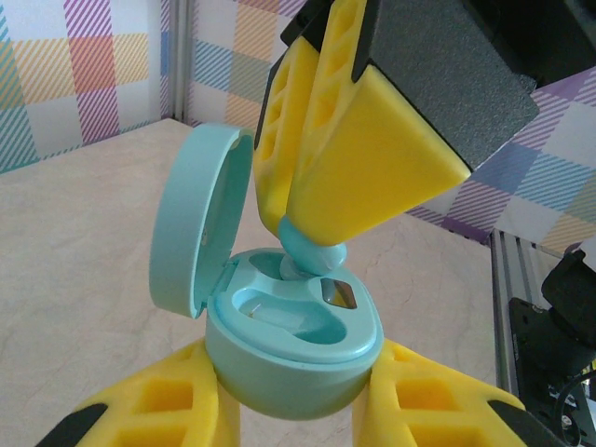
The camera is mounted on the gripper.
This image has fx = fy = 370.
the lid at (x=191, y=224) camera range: 0.07 m
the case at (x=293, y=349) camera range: 0.06 m
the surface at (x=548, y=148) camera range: 0.61 m
